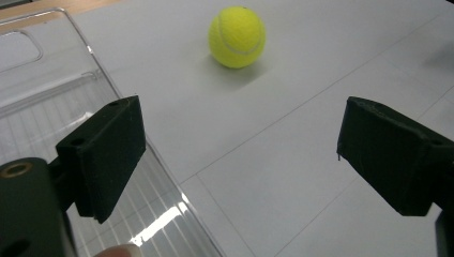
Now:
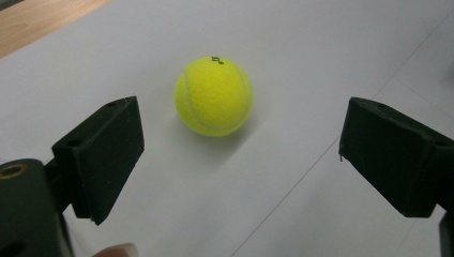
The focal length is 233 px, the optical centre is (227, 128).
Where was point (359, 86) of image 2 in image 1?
[350, 57]
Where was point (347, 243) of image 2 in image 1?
[332, 152]
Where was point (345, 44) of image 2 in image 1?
[341, 31]
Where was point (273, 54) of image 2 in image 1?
[284, 30]
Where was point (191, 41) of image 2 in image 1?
hidden
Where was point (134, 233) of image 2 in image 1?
[165, 121]
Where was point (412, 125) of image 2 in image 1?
on the gripper
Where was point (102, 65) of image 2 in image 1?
[154, 22]
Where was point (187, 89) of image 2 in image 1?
[220, 20]
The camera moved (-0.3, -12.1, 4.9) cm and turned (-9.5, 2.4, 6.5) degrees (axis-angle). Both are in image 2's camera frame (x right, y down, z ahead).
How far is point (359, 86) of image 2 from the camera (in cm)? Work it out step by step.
Same point in image 1: (350, 57)
Lens distortion: small
Without the rotation = (350, 57) rotated by (9.5, -2.4, -6.5) degrees = (335, 0)
Parallax in y = 0 − 86 = -86 px
Pixels from centre = 0 − 128 = -128 px
Depth = (focal length × move down − pixels from centre × move ahead) ÷ parallax = (233 × (-12.1) − (-128) × 4.9) ÷ (-86) = (-2819.3 − (-627.2)) ÷ (-86) = -2192.1 ÷ (-86) = 25.5 cm
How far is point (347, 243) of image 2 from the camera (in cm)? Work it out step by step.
Same point in image 1: (332, 152)
Lens distortion: small
Without the rotation = (332, 152) rotated by (9.5, -2.4, -6.5) degrees = (320, 102)
Parallax in y = 102 − 243 = -141 px
Pixels from centre = 102 − 128 = -26 px
Depth = (focal length × move down − pixels from centre × move ahead) ÷ parallax = (233 × (-12.1) − (-26) × 4.9) ÷ (-141) = (-2819.3 − (-127.4)) ÷ (-141) = -2691.9 ÷ (-141) = 19.1 cm
